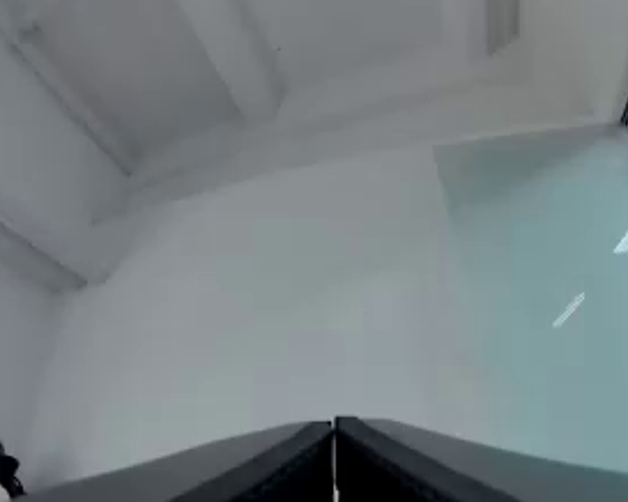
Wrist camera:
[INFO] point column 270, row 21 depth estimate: 2.0 meters
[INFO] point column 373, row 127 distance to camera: 2.0 meters
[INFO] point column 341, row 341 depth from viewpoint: 1.2 meters
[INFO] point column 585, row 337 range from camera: 0.9 meters
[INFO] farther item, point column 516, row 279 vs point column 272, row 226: point column 272, row 226
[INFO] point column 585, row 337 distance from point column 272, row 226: 1.3 meters
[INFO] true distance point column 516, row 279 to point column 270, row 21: 2.1 meters
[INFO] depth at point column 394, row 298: 1.2 meters
